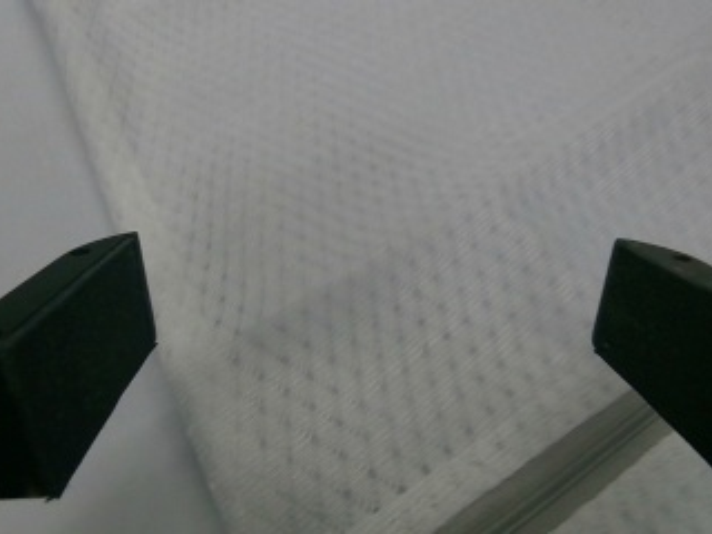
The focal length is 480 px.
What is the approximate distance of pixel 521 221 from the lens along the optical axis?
151mm

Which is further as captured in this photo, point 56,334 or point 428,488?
point 428,488

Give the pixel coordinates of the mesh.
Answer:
[403,277]

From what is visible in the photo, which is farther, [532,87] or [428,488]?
[532,87]

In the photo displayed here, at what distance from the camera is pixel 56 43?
0.189 metres

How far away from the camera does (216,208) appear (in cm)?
15.5

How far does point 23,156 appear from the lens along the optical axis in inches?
6.60

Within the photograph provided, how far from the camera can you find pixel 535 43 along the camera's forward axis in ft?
0.621

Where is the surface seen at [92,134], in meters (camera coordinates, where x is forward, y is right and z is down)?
(0.170, -0.095, -0.048)

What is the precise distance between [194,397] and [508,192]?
11.3 centimetres

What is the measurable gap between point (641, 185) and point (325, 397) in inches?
4.74

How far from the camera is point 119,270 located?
0.083 metres

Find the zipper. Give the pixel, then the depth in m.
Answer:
(559, 472), 0.121 m

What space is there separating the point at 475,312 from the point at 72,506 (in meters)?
0.117

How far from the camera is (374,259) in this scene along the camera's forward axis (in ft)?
0.479

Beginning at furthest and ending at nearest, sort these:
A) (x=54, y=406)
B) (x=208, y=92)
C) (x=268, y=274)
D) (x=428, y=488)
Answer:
(x=208, y=92) → (x=268, y=274) → (x=428, y=488) → (x=54, y=406)

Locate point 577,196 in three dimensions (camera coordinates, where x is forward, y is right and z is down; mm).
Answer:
(155, 70, -22)

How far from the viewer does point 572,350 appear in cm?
13.4

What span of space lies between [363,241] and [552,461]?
78mm
